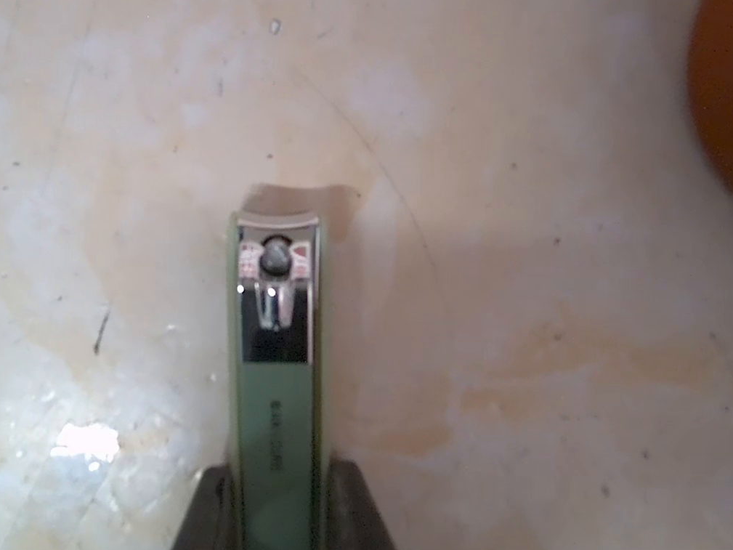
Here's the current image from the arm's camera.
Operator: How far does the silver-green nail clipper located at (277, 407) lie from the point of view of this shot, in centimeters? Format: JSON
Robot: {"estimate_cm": 9.3}
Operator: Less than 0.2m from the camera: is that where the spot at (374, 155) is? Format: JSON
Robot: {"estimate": true}
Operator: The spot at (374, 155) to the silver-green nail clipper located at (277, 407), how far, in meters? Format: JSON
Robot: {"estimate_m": 0.049}
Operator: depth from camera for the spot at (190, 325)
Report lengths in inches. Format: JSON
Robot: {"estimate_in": 3.8}
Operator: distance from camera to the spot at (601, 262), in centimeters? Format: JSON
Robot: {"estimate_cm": 10.7}
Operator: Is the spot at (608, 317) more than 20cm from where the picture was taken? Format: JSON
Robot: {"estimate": false}
